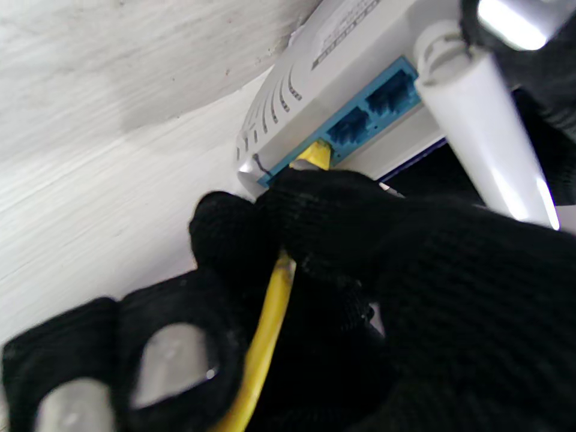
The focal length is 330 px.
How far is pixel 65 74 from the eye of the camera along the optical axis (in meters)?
0.117

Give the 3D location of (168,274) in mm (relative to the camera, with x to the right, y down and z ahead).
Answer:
(-154, 76, 442)

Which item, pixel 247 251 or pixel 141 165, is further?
pixel 141 165

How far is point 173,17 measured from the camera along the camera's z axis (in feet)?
0.410

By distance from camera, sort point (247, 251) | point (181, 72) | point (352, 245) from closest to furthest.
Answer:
1. point (352, 245)
2. point (247, 251)
3. point (181, 72)

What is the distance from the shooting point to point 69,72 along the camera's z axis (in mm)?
118

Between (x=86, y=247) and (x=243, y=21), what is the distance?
0.178 metres

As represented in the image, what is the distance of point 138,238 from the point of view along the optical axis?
279mm

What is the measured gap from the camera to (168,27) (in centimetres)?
12.7

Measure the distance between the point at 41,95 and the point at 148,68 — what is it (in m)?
0.039

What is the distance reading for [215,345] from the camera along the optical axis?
72 mm

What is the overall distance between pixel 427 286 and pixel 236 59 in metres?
0.151

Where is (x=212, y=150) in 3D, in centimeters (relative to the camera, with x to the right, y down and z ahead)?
(-5.1, -4.6, 23.3)

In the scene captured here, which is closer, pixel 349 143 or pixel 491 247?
pixel 491 247

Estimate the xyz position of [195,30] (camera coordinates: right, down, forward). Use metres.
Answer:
(-0.037, -0.075, 0.137)

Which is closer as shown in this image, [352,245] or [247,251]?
[352,245]

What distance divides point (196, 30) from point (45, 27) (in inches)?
2.09

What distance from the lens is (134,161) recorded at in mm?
185

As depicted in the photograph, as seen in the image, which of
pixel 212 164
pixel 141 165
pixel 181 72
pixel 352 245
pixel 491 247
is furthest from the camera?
pixel 212 164

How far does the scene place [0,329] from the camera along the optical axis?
0.810 ft

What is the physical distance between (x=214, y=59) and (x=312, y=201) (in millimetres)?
104

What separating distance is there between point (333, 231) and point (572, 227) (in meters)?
0.817

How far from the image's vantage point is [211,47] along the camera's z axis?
15.0cm
